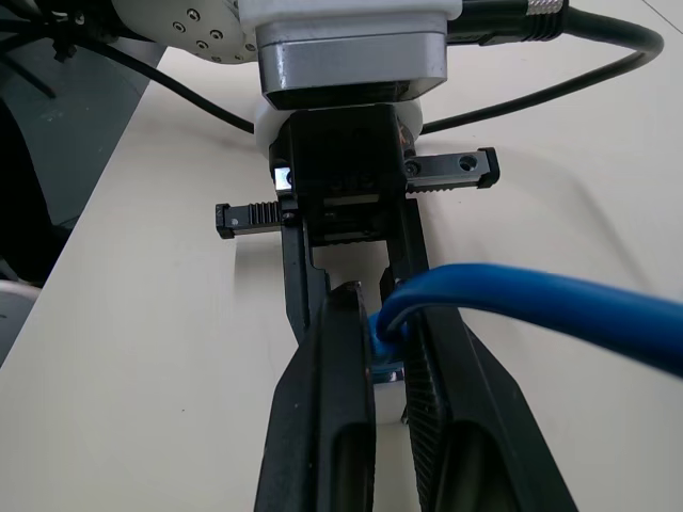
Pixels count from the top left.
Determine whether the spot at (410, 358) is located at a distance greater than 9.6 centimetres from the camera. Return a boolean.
false
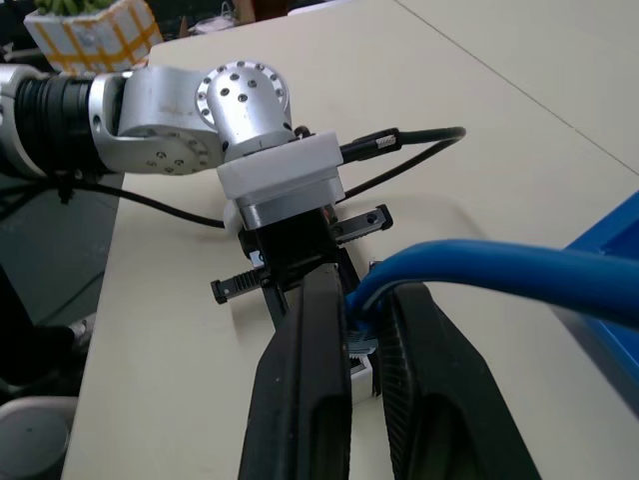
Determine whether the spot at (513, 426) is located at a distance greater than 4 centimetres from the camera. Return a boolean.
true
